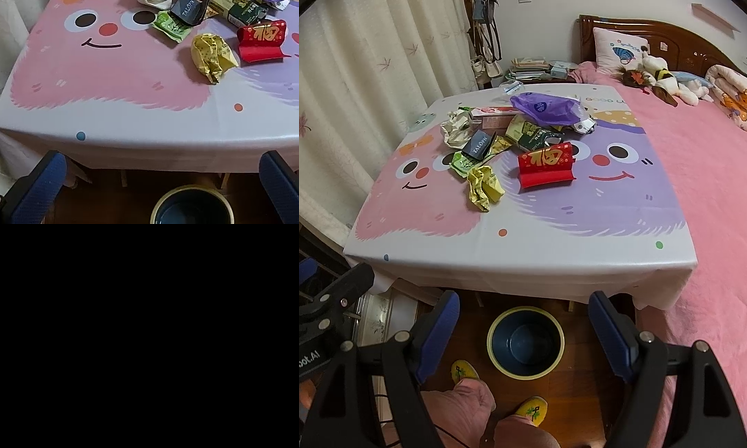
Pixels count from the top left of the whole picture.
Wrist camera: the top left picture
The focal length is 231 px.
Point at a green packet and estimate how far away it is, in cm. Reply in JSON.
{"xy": [170, 26], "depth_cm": 37.1}
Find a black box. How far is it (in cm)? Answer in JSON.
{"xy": [187, 9], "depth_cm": 37.9}
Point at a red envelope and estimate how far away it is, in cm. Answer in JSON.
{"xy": [261, 41], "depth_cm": 34.7}
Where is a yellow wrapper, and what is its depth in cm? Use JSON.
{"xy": [212, 56], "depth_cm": 30.6}
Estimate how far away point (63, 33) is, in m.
0.387
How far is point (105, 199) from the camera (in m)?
0.803
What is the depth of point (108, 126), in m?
0.286
